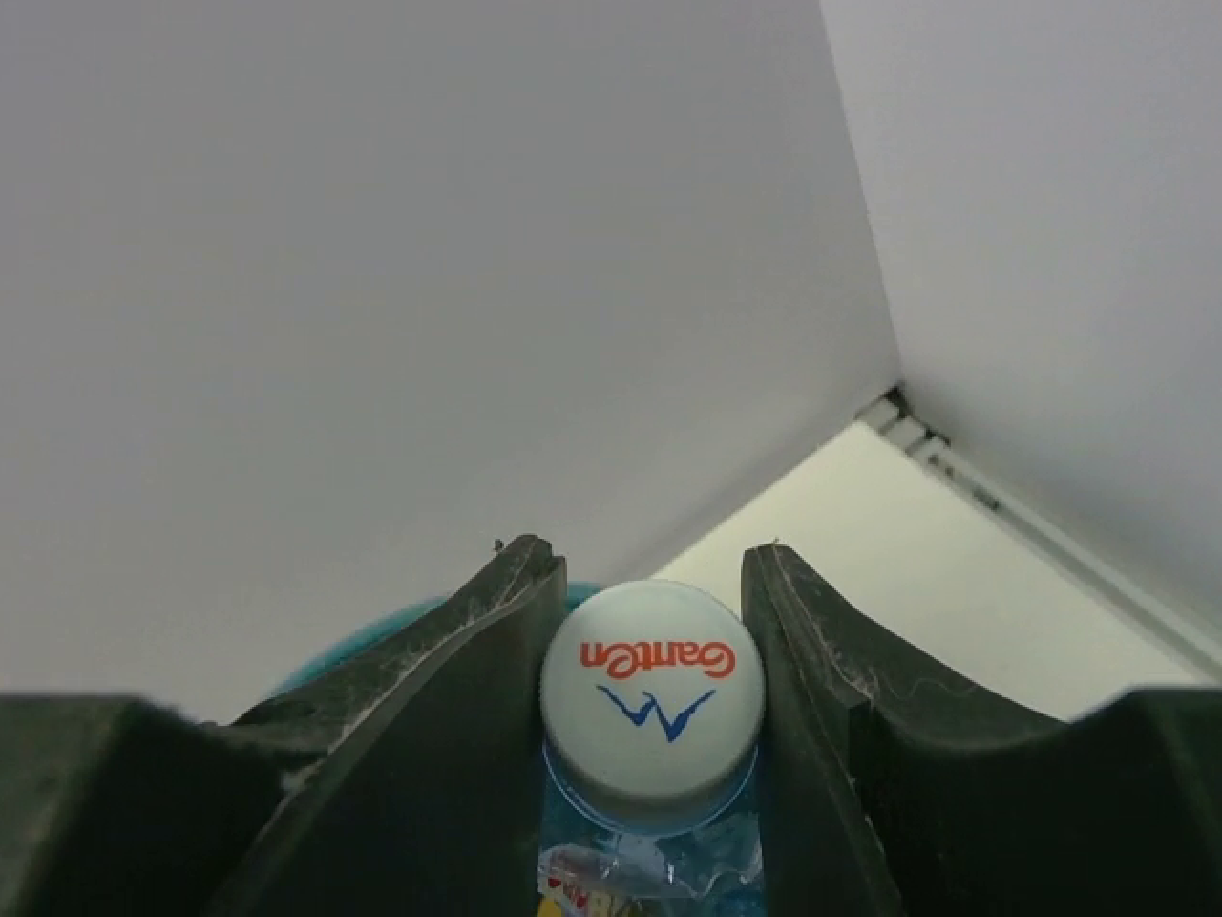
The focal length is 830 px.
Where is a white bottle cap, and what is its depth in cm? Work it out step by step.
Location: (650, 669)
Opposite edges: (653, 581), (653, 833)
Size in pixels = 833 - 581 = 252 px
Actual size ≈ 3.2 cm
Depth = focal length * actual size / size in pixels = 830 * 3.2 / 252 = 10.5 cm
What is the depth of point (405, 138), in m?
0.369
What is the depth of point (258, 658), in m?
0.479
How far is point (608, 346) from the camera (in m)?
0.486
